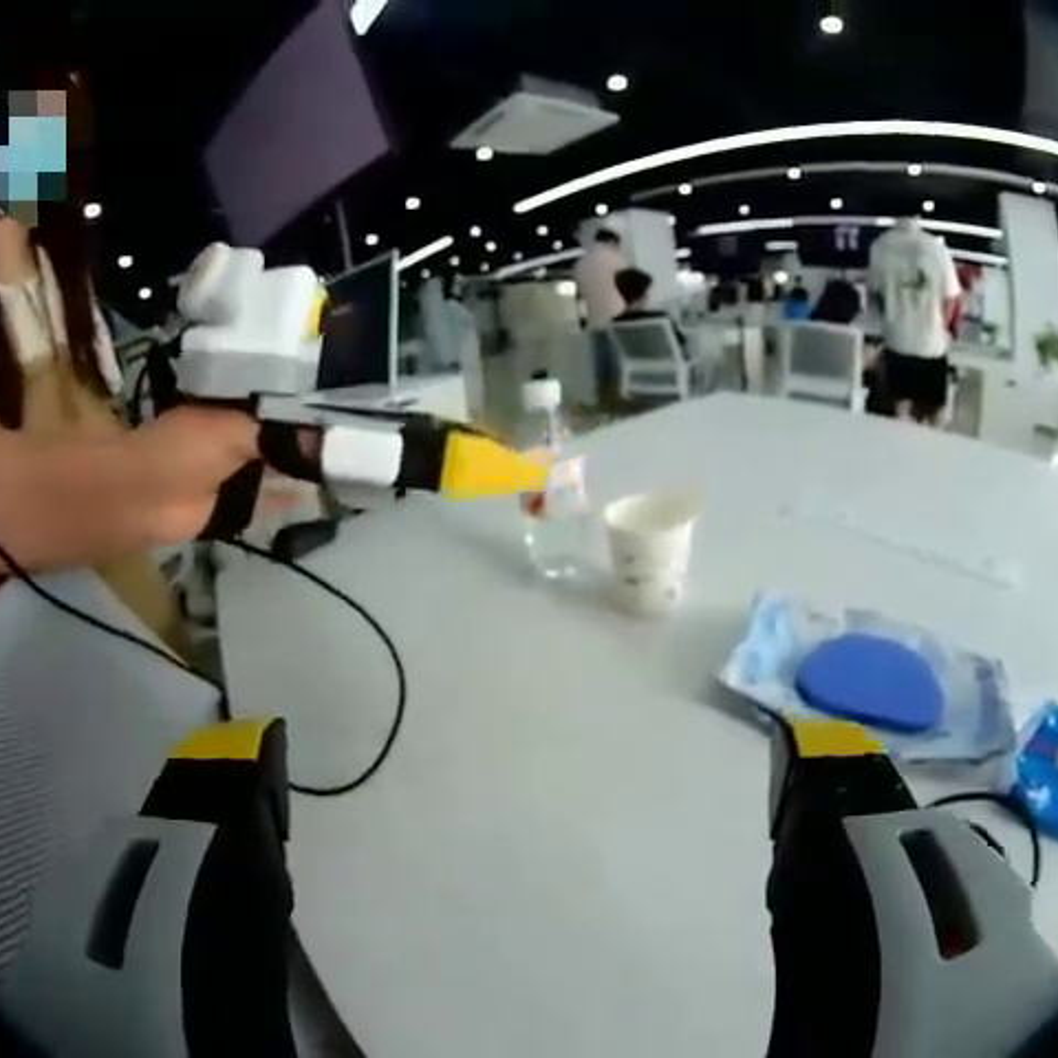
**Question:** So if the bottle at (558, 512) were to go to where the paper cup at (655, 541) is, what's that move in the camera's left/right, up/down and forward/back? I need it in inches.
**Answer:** Right: 2.5 in, down: 0.8 in and back: 3.1 in

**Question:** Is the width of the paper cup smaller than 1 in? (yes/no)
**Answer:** No

